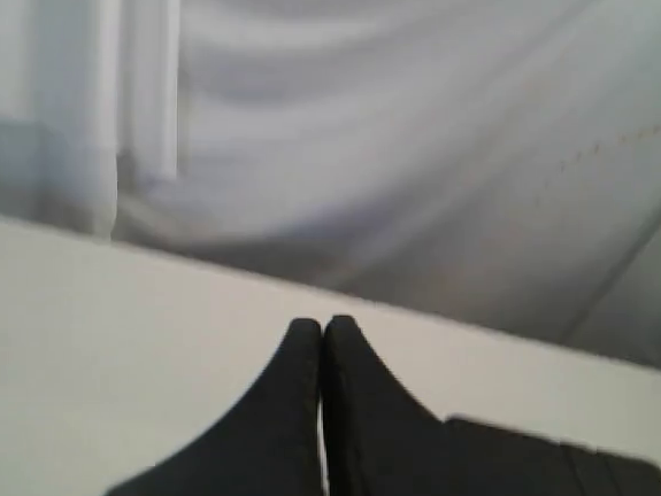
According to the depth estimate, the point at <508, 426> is 615mm from the camera.
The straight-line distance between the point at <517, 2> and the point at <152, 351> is 617mm.
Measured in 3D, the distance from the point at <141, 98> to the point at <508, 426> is 648mm.
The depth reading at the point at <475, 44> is 763mm.
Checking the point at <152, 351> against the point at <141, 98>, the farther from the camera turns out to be the point at <141, 98>.
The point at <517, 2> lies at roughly 732mm from the camera.
